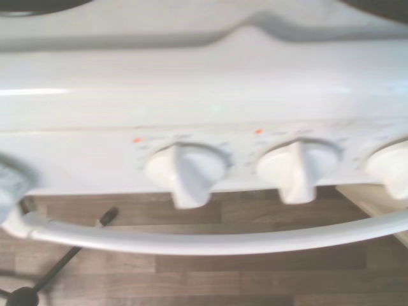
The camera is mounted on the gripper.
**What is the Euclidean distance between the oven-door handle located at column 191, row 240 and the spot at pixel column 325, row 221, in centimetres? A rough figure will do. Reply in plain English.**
Approximately 85 centimetres.

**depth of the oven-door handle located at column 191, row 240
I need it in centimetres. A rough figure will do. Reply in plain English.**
Its depth is about 33 centimetres.

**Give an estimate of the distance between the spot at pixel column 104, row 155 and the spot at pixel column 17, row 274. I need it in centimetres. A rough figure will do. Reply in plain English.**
The distance is about 104 centimetres.

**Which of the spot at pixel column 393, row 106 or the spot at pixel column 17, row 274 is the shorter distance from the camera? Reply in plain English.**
I'd say the spot at pixel column 393, row 106.

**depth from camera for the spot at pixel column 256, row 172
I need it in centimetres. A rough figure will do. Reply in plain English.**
The camera is 26 centimetres from the spot at pixel column 256, row 172.

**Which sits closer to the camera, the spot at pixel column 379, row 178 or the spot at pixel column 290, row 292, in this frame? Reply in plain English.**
The spot at pixel column 379, row 178 sits closer.

